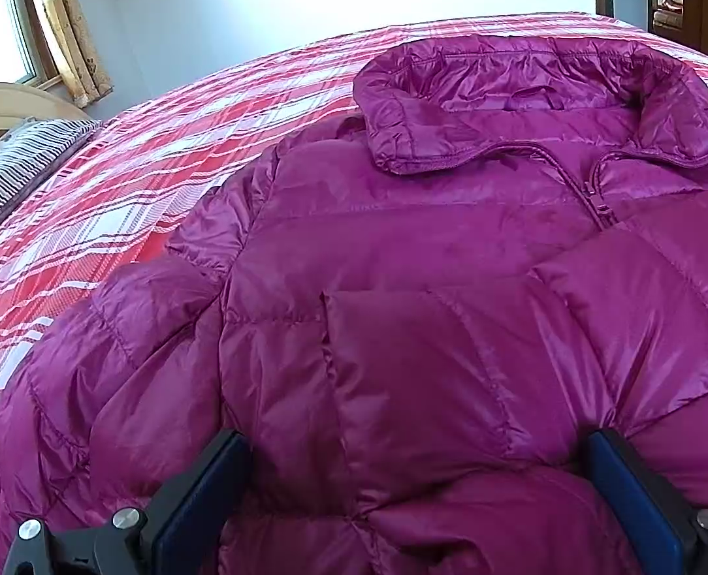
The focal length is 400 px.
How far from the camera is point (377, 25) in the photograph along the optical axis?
1676 mm

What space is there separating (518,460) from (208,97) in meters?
0.805

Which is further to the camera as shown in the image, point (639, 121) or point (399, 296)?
point (639, 121)

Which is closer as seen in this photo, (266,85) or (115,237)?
(115,237)

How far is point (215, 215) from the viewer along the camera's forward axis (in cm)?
19.9

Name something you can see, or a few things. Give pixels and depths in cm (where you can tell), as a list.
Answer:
- large magenta puffer jacket (450, 259): 13.9 cm
- striped pillow (13, 174)

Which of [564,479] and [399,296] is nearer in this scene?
[564,479]

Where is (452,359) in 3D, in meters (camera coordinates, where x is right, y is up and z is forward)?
(0.025, -0.019, 0.101)

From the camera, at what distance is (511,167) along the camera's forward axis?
17.7 centimetres

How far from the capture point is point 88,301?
160mm

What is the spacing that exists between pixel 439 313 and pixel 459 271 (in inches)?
1.04

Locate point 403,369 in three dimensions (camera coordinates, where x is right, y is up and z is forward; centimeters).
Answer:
(1.3, -2.1, 10.1)

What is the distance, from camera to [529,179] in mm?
171

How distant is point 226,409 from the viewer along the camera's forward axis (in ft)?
0.370

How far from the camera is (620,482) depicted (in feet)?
0.222

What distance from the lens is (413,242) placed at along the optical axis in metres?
0.149

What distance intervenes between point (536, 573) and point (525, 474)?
25 millimetres

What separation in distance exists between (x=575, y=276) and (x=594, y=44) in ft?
0.724
